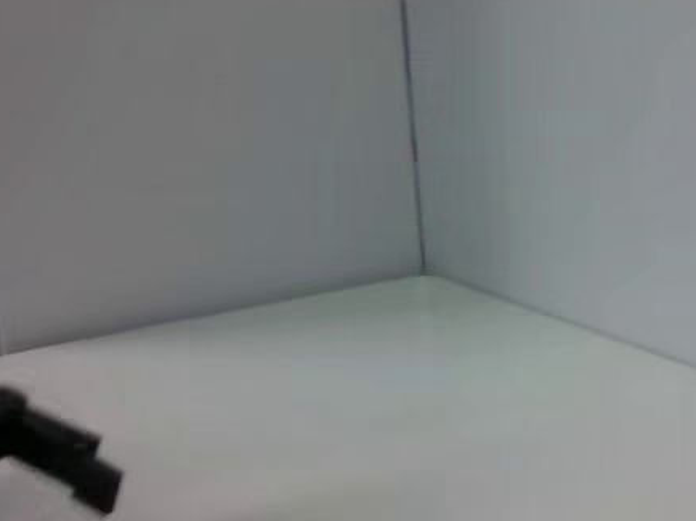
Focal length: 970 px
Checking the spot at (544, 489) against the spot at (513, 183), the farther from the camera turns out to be the spot at (513, 183).
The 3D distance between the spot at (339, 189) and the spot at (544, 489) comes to 0.47 m.
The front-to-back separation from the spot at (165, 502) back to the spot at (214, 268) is 0.36 m.
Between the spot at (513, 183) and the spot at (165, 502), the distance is 0.41 m.
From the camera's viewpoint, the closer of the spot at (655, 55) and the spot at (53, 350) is the spot at (655, 55).
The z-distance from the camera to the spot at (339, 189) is 0.92 m.
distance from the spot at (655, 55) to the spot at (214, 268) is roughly 0.44 m
